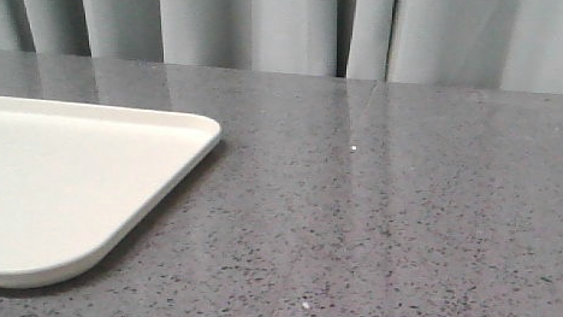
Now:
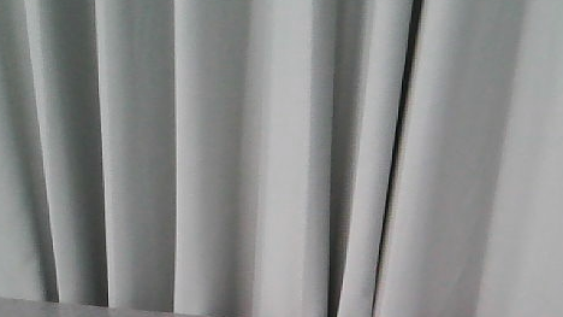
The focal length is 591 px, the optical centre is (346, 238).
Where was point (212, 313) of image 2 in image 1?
[207, 65]
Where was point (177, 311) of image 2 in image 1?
[167, 61]
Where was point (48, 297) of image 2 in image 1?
[23, 47]
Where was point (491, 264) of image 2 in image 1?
[527, 1]
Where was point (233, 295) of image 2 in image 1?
[230, 46]
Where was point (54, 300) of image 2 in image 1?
[30, 50]
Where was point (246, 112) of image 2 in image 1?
out of view
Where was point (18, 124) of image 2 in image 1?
out of view
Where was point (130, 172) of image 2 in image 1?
out of view
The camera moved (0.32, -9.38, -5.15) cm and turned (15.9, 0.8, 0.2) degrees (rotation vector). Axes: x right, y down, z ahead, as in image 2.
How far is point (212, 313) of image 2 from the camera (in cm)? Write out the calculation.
In image 1: (207, 65)
Lens distortion: small
Corrected for the turn = (207, 65) rotated by (-15.9, -0.8, -0.2) degrees = (204, 234)
Disparity in y = 234 - 313 = -79 px
Pixels from centre = 234 - 238 = -4 px
Depth = (focal length × move down - pixels from centre × move ahead) / disparity = (591 × (-9.38) - (-4) × (-5.15)) / (-79) = (-5543.58 - 20.6) / (-79) = -5564.18 / (-79) = 70.4 cm
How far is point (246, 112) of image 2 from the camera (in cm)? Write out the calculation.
In image 1: out of view, so can't triangulate
Estimated depth ≈ 67.5 cm
